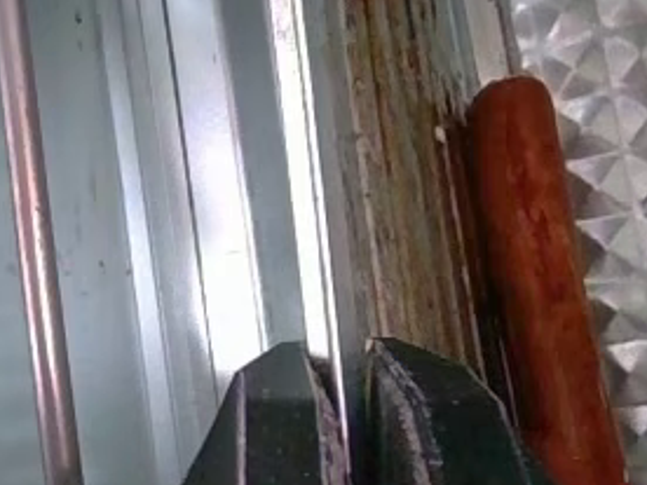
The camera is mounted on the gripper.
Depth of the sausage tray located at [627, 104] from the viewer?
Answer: 8.7in
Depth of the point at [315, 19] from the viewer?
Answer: 3.8in
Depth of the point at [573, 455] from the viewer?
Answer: 7.1in
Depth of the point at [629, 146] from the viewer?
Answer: 8.6in
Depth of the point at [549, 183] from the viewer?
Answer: 7.6in
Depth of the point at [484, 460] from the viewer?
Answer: 2.8in
